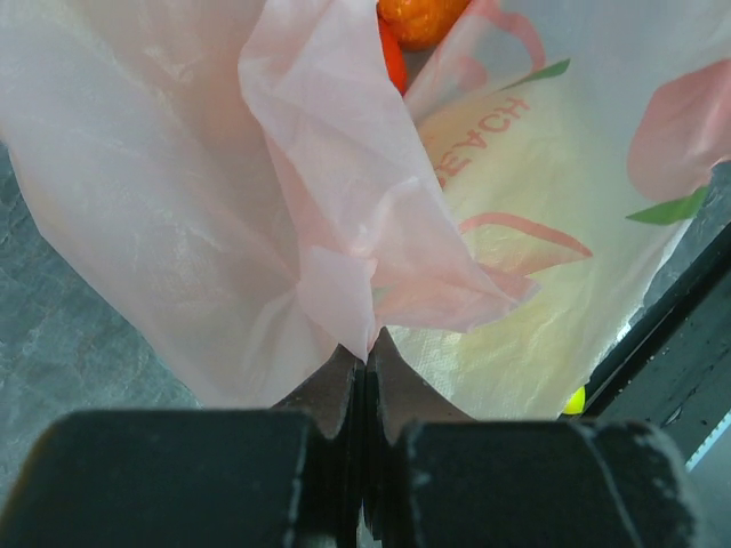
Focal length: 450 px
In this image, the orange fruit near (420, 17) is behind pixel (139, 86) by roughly 1.7 in.
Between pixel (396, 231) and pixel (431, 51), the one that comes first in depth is pixel (396, 231).
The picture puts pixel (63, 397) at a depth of 10.6 in.
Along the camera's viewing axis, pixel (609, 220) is 10.2 in out.
